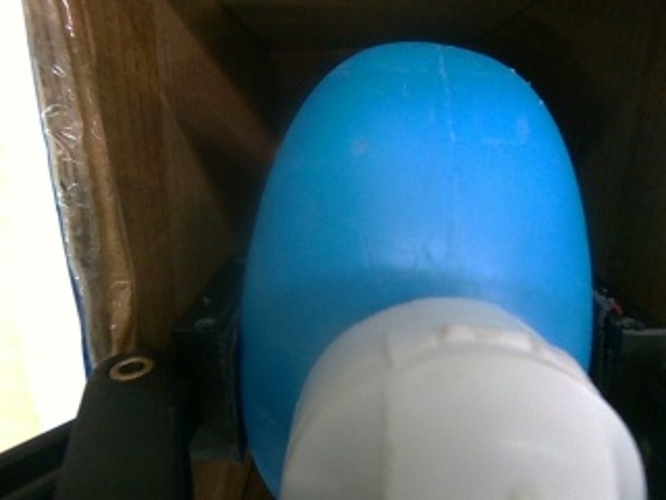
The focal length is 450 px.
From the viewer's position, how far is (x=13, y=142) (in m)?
0.23

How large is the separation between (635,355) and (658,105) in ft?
0.15

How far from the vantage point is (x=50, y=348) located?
259 millimetres

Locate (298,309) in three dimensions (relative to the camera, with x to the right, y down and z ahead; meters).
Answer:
(-0.005, 0.010, 0.074)

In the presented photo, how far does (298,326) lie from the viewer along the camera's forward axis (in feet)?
0.24

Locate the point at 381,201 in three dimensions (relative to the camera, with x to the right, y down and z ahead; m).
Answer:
(0.008, -0.008, 0.071)

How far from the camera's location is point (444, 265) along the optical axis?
70 millimetres

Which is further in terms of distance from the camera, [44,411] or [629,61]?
[44,411]

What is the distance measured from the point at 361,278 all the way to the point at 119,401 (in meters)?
0.04

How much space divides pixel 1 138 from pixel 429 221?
254 mm

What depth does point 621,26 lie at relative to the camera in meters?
0.09

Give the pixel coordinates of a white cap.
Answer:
(463,415)

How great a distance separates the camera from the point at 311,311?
0.07 meters

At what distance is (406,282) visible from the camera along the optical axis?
70mm

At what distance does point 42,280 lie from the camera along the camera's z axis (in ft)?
0.82

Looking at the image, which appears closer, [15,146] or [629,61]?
[629,61]

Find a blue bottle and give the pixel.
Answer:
[421,188]

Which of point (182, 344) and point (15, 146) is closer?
point (182, 344)

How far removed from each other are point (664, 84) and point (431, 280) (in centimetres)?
5.9
